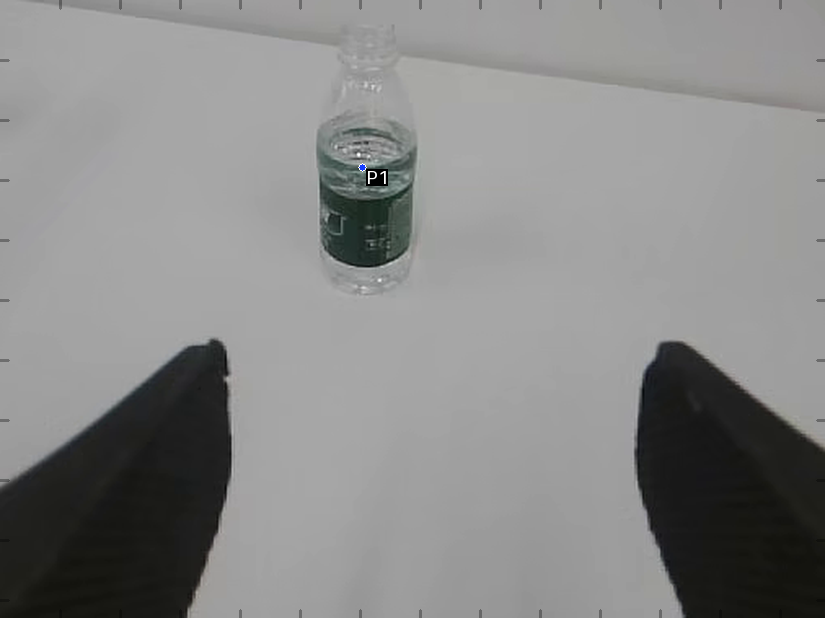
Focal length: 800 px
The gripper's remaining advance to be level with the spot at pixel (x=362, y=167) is 32.4 centimetres.
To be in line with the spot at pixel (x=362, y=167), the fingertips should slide 3.3 centimetres to the left.
